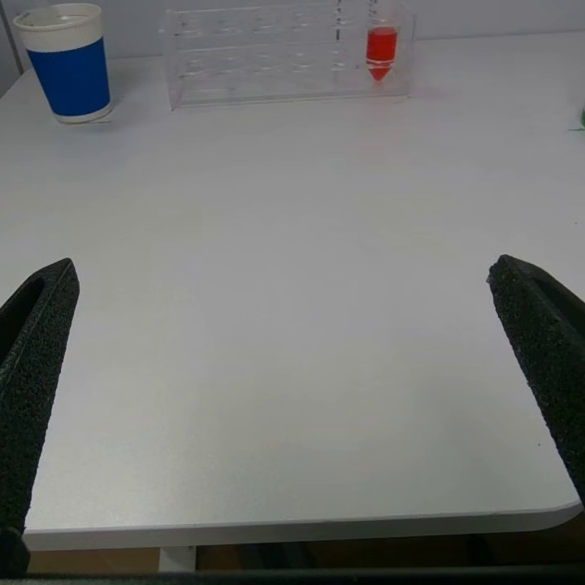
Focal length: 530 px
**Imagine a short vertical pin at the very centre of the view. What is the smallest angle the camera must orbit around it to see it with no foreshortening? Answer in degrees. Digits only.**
42

